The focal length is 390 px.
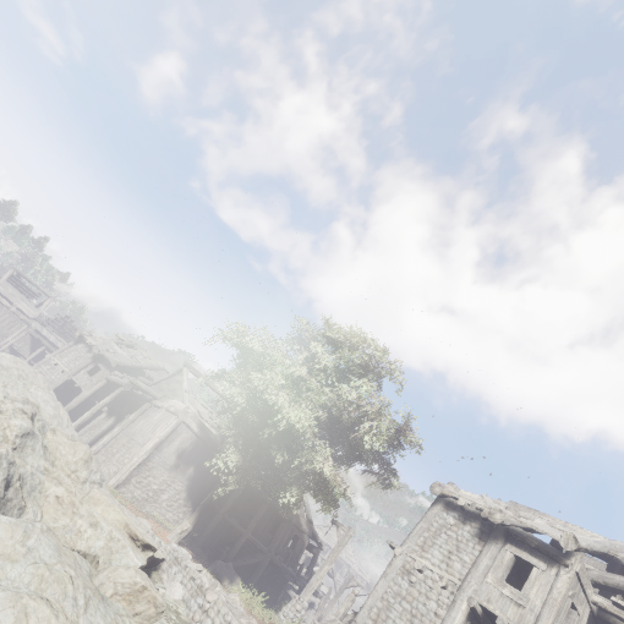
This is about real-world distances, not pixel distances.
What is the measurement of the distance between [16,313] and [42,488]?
4187cm

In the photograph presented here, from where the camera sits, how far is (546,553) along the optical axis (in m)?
12.3

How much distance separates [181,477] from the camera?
74.8 feet

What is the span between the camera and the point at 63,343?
46.6 metres

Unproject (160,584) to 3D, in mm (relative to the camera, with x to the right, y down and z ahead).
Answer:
(-4241, 7749, 10855)

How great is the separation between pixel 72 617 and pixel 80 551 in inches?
101

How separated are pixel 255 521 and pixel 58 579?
62.6 ft

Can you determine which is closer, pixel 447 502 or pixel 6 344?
pixel 447 502

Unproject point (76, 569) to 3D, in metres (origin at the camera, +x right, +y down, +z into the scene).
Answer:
(-4.26, 4.72, 7.05)

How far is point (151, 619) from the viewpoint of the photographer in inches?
300

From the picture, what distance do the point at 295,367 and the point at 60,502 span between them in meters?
8.90

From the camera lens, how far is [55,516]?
9.44 m

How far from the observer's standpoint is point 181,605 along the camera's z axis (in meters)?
10.2

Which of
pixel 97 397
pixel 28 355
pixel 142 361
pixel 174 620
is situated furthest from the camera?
pixel 28 355

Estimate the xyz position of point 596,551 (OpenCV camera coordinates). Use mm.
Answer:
(9615, 8130, 12520)

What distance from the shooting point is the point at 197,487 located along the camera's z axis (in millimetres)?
23441

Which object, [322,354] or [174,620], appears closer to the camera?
[174,620]

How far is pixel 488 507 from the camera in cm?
1396

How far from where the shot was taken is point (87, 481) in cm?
1183

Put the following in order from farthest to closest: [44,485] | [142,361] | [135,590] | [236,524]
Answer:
[142,361] > [236,524] > [44,485] > [135,590]

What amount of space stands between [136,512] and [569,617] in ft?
60.2

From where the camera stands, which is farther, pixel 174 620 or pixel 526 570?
pixel 526 570

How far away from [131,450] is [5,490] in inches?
592
